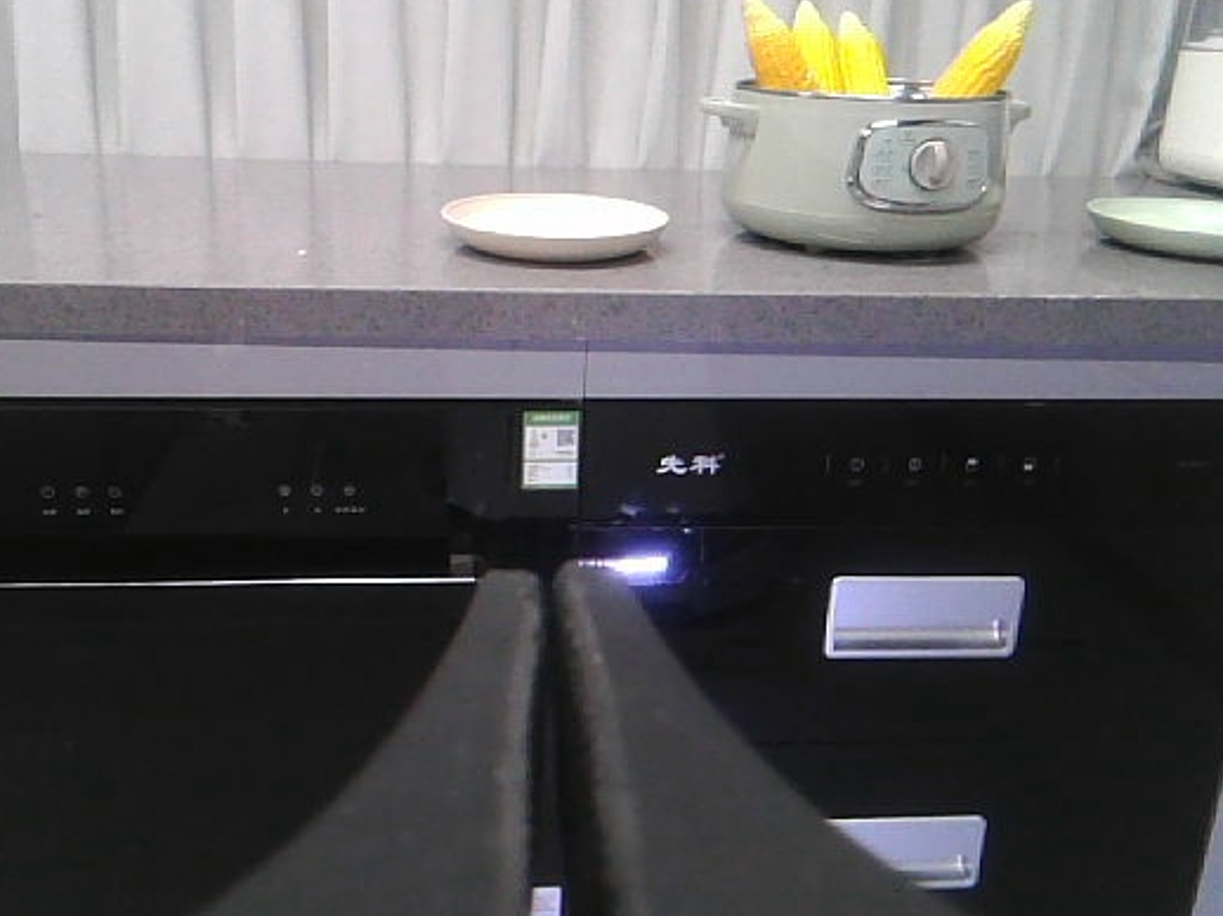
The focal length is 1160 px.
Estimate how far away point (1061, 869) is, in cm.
105.8
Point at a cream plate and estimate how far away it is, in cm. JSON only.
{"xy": [1134, 213], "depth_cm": 112.8}
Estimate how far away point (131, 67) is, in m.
1.39
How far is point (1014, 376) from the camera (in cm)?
88.8
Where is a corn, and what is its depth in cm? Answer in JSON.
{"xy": [777, 60], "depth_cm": 98.5}
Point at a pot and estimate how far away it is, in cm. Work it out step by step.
Pixel: (898, 171)
Edges: (726, 166), (1004, 166)
Size in the image = 1004 - 726 = 278 px
Actual size ≈ 22.8 cm
Distance from the camera = focal length * actual size / size in the image = 1160 * 22.8 / 278 = 95.1 cm
